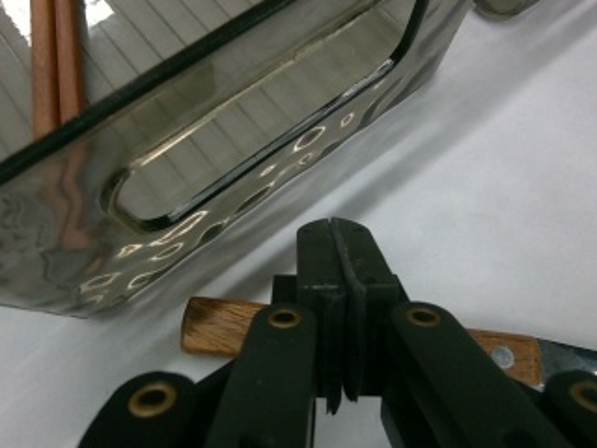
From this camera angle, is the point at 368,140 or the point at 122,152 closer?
the point at 122,152

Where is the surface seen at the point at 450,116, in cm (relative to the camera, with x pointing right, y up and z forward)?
(5.5, 3.9, 14.5)

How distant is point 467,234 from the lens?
131mm

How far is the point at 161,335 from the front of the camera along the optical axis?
119 millimetres

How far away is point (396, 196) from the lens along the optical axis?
0.443 ft

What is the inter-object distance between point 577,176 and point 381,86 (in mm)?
79

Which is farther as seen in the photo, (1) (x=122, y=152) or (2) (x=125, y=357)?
(2) (x=125, y=357)

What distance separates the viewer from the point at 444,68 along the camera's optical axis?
0.152 meters

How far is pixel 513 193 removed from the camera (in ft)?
0.446

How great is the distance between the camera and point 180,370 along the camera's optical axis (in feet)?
0.382

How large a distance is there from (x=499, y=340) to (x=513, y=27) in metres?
0.127

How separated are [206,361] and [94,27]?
0.132 meters

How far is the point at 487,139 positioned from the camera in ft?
0.467

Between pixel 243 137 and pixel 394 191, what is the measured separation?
0.180 feet

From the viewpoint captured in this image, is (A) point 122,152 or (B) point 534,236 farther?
(B) point 534,236

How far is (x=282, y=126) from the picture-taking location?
0.141m

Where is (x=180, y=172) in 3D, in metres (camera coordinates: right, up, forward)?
(-0.040, 0.017, 0.136)
